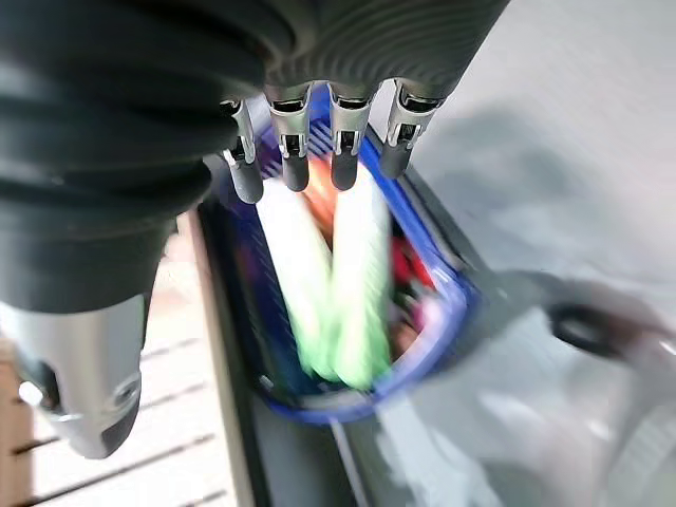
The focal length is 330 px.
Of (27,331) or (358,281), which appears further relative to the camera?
(358,281)

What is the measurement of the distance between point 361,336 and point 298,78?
39.2cm

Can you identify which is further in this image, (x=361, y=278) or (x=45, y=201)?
(x=361, y=278)

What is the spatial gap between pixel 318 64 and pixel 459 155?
75.8cm

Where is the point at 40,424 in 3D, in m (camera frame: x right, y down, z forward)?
(-0.417, 0.232, 0.503)

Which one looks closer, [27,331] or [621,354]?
[27,331]

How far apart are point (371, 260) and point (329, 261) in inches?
2.72

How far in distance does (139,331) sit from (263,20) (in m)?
0.063

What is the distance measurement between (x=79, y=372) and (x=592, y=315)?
0.703 m

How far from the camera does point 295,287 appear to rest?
49.8 cm

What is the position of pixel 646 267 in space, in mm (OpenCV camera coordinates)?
(516, -1, 527)

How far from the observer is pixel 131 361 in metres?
0.071

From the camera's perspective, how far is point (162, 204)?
0.200ft

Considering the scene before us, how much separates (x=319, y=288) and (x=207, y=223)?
23.2 cm

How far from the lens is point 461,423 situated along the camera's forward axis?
65.2 cm

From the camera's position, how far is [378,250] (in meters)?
0.474

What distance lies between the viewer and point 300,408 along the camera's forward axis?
443mm

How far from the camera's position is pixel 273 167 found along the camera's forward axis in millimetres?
594

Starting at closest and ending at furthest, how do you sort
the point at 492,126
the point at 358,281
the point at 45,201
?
the point at 45,201
the point at 358,281
the point at 492,126

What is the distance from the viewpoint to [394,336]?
1.544 feet

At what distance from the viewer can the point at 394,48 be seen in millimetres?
72

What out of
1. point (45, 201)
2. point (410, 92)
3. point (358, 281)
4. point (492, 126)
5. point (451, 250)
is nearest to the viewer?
point (45, 201)

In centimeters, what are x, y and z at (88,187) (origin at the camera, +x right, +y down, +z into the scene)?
(-3.5, -1.2, 5.1)
